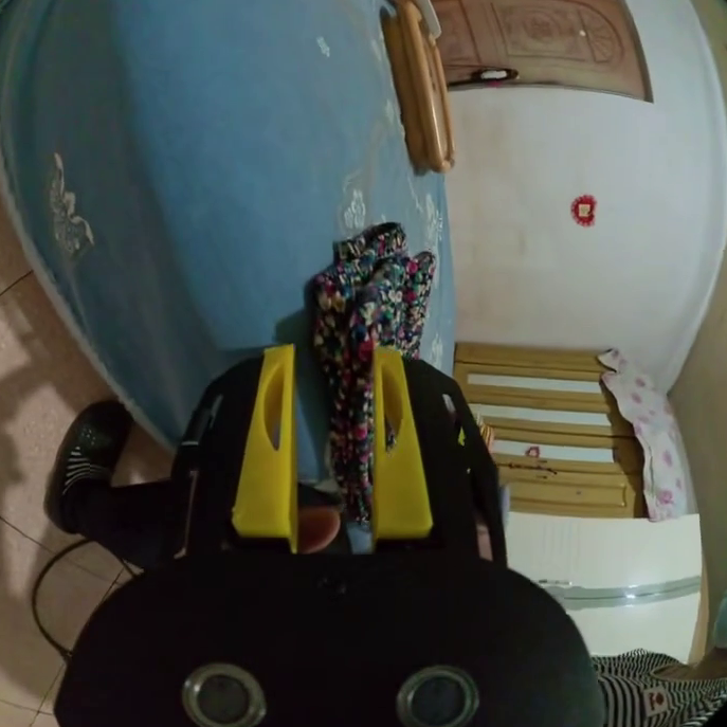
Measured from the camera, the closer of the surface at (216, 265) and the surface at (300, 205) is the surface at (216, 265).
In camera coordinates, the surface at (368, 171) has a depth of 42cm.
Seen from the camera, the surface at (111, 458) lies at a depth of 60cm.
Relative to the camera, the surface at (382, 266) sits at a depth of 36cm.
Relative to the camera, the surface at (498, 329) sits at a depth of 400cm.
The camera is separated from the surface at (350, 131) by 35cm.
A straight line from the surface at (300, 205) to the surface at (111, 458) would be 82cm long.
